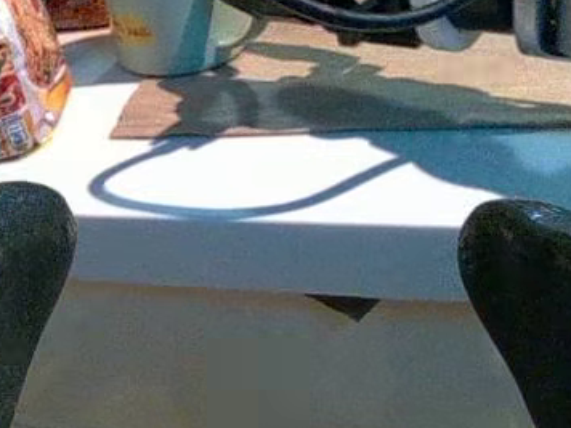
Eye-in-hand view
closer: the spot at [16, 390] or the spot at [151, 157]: The spot at [16, 390].
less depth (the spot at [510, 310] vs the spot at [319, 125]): The spot at [510, 310].
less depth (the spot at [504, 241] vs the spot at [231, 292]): The spot at [504, 241].
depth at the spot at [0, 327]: 3 inches.
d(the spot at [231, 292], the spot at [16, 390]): 7 inches.
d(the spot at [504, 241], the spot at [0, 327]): 3 inches.
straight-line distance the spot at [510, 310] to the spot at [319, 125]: 8 inches.
